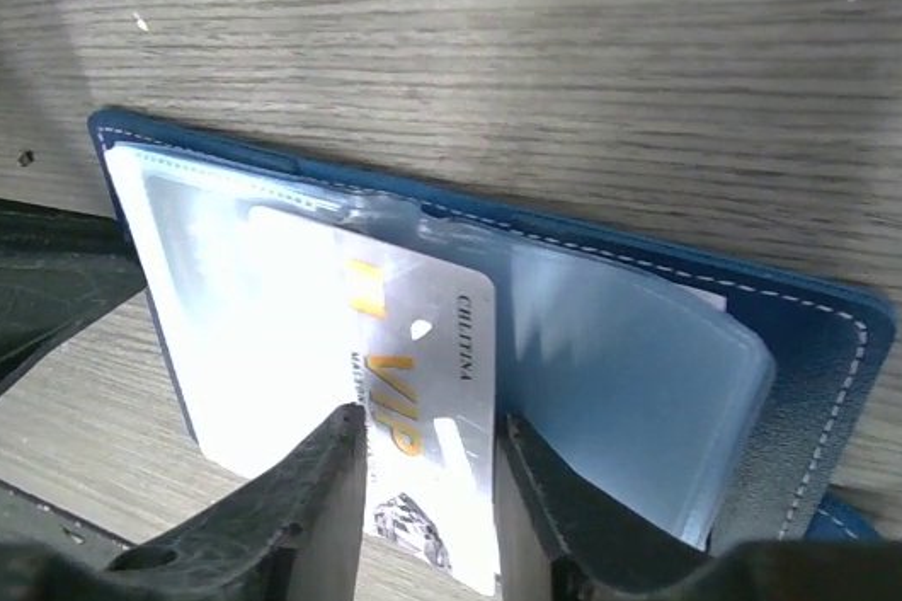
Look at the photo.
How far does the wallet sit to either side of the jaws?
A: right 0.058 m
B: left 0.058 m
A
